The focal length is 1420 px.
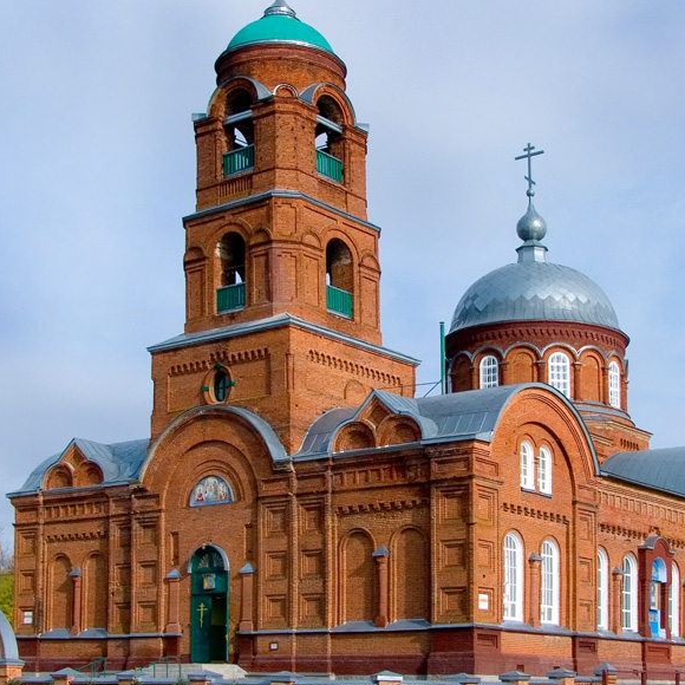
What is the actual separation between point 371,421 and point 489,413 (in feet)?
8.39

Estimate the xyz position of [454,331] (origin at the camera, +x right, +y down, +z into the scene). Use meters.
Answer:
(3.44, -0.35, 43.69)

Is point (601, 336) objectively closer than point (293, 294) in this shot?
No

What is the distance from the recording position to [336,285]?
113 feet

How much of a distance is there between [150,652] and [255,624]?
117 inches

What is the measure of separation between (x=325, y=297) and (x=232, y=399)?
3.23 meters

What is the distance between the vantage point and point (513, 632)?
2876 cm

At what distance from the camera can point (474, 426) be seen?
1150 inches

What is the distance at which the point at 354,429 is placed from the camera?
3044 centimetres

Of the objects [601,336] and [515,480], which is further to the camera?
[601,336]

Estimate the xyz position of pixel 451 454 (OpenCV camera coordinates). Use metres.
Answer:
(2.19, 2.23, 28.38)

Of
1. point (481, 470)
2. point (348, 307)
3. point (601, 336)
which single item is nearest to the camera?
point (481, 470)

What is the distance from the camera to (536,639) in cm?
2967

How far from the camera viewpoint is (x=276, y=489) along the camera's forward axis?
31.1 meters

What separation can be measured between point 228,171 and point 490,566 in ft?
39.2

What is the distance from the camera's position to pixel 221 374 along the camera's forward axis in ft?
108

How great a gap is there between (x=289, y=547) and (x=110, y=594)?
5408 mm

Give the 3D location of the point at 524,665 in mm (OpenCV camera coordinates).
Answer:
(3716, 6578, 28869)

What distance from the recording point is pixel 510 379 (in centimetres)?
4184

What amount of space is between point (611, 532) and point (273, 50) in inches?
558

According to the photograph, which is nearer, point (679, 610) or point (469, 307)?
point (679, 610)

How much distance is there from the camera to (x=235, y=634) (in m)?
31.1

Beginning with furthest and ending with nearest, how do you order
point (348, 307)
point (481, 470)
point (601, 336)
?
point (601, 336) → point (348, 307) → point (481, 470)
